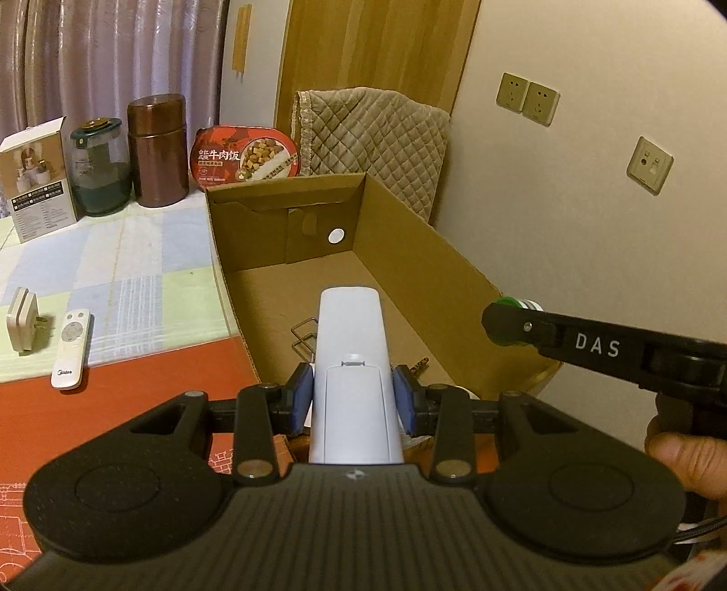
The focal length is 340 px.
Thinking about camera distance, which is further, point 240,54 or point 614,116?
point 240,54

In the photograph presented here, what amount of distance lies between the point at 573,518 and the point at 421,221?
13.41 inches

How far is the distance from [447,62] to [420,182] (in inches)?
13.83

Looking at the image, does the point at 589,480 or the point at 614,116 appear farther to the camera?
the point at 614,116

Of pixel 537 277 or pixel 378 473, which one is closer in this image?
pixel 378 473

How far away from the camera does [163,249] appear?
45.2 centimetres

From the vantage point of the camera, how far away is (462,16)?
64.1cm

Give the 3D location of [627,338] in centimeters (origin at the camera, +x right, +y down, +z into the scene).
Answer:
(9.6, 1.7, 9.1)

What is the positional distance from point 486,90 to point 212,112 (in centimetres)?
110.3

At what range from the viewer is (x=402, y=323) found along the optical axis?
16.60 inches

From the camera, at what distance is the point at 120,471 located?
0.162 feet

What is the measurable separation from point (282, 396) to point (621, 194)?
73.7 centimetres

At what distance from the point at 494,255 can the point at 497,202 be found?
0.470ft

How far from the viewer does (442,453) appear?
66 millimetres

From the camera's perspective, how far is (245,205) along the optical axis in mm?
382

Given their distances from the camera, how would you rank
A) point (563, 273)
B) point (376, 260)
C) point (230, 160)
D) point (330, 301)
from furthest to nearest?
point (563, 273)
point (230, 160)
point (376, 260)
point (330, 301)

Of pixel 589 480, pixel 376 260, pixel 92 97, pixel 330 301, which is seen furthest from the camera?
pixel 92 97

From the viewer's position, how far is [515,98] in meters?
0.67

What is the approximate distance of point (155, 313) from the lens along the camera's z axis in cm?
36.3

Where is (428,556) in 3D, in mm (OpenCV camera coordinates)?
(11, 40, 39)

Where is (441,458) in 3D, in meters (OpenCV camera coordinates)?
(0.018, 0.036, 0.064)

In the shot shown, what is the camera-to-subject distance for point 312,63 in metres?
0.60

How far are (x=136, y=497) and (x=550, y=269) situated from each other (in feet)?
2.78
